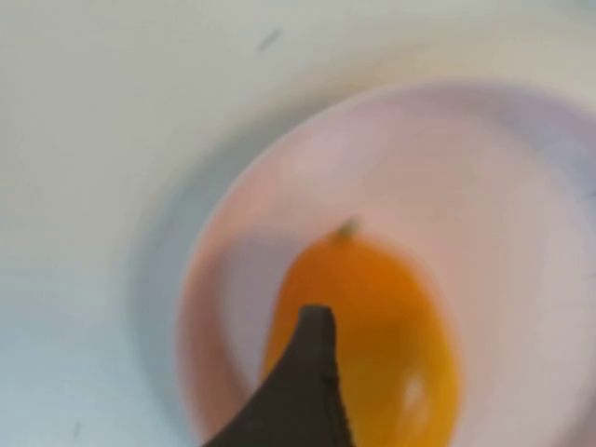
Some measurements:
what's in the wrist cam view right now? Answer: A blurry close-up of an orange fruit-like object with a green stem tip on a pale pink plate, with a dark gripper finger in front of it and a pale surface underneath.
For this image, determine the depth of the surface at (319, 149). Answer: The depth is 7.8in.
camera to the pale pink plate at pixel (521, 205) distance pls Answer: Close to 8.0in.
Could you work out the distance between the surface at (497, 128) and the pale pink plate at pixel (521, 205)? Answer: Estimated: 1.2in.
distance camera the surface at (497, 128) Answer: Close to 7.7in.
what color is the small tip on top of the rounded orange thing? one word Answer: green
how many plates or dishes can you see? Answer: just one
